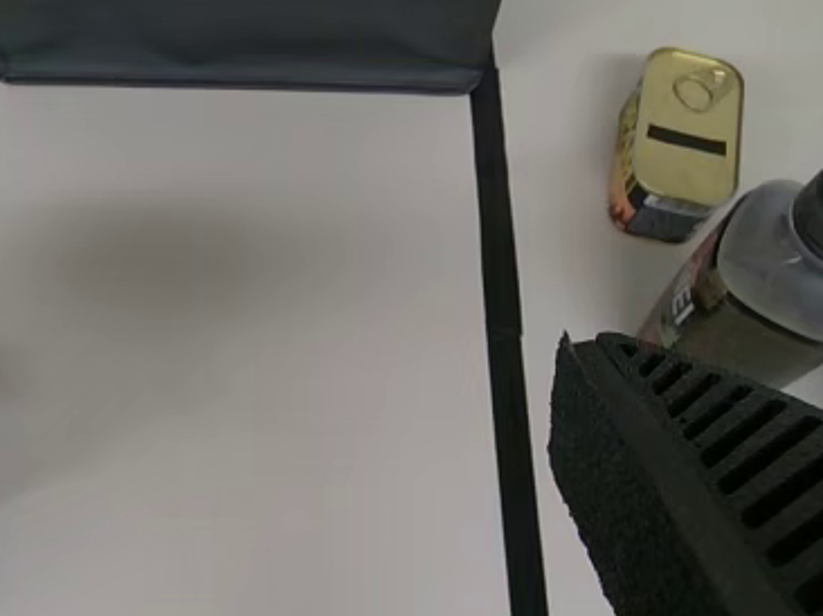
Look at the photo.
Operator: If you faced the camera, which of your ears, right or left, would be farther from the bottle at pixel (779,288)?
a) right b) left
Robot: a) right
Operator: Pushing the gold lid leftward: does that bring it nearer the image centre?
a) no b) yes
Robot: b) yes
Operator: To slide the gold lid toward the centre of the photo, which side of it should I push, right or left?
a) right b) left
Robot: a) right
